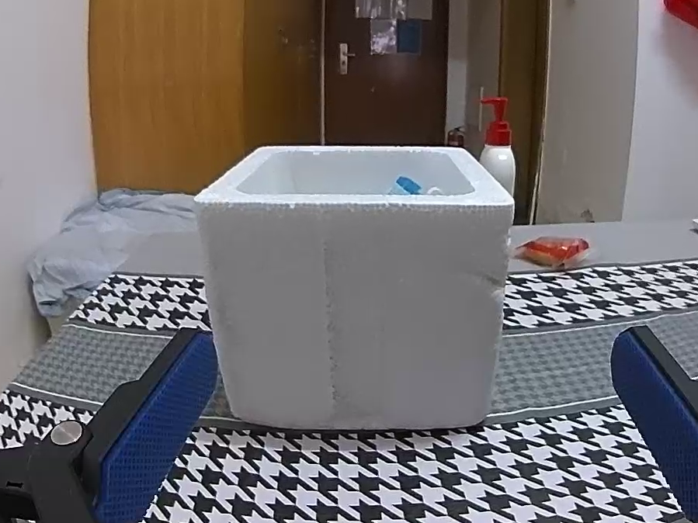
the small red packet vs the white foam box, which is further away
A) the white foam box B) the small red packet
B
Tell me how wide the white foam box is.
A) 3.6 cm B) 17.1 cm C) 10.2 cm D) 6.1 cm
B
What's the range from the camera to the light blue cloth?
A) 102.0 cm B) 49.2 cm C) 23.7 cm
A
